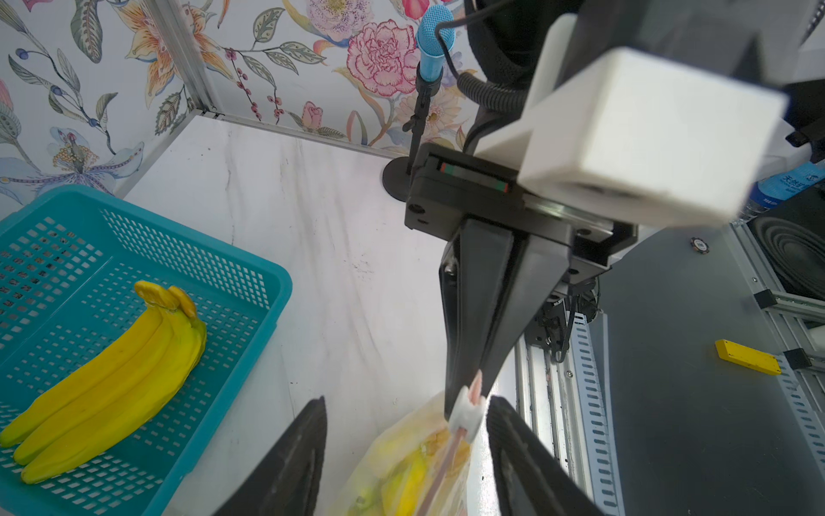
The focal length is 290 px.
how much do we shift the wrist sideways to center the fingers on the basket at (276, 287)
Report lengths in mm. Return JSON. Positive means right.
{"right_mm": -170}
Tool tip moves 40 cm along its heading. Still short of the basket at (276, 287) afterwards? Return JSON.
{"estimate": false}
